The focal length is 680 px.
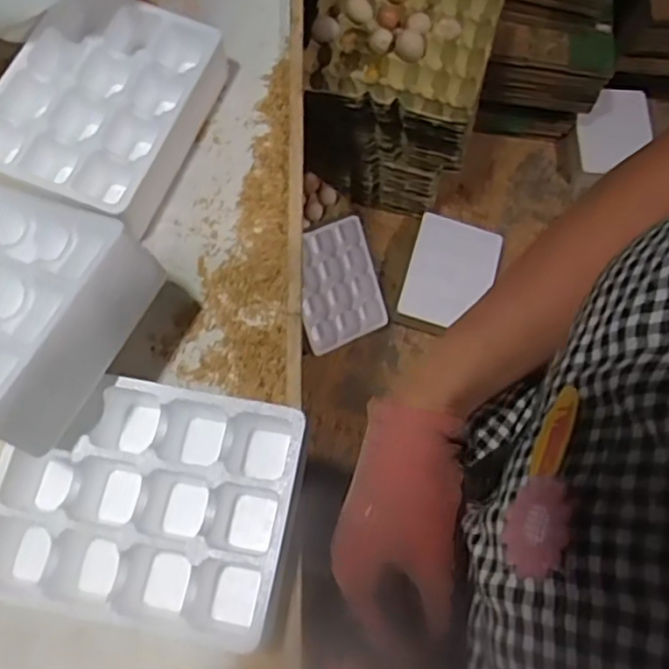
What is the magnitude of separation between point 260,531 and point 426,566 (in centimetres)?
28.9

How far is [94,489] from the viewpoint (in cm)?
57.9

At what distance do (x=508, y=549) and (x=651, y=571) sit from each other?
0.063m

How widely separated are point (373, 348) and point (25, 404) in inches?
37.84

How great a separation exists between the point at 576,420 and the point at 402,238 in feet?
4.049

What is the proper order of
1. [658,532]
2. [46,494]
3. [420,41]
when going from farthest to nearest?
[420,41] > [46,494] > [658,532]

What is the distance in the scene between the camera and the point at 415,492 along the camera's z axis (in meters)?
0.349

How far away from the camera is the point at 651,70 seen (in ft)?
4.898

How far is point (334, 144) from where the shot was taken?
129.0 centimetres

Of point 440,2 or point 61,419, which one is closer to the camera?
point 61,419

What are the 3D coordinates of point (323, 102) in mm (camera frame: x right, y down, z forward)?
(-19, -403, 1156)

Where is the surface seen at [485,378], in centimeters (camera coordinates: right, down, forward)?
(8.0, 2.3, 36.4)

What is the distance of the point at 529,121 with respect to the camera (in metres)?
1.551

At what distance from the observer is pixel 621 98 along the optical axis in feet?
5.189

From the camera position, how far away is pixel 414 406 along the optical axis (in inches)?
14.25

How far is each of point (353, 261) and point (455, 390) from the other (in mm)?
1044

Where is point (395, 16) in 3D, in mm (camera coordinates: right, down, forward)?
(100, -521, 1082)

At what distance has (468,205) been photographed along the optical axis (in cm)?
157.3

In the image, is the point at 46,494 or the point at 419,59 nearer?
the point at 46,494

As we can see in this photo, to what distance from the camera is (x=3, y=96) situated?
2.149ft

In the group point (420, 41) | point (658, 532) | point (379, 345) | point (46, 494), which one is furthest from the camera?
point (379, 345)

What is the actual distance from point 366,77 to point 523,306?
818 mm

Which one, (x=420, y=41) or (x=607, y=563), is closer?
(x=607, y=563)
